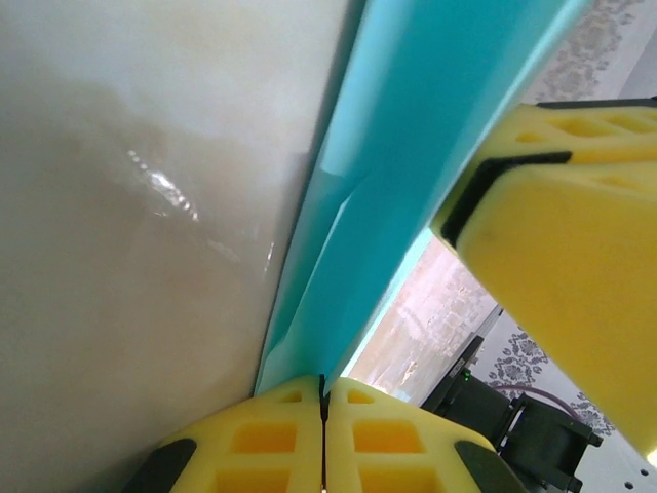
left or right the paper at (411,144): right
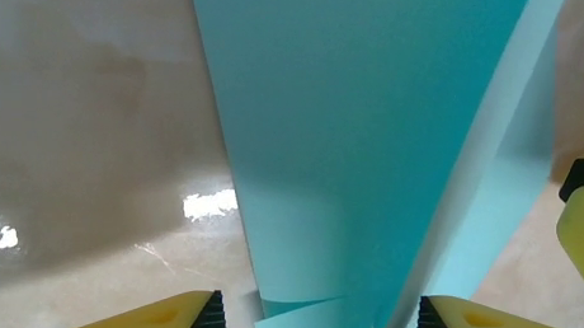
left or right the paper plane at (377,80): right
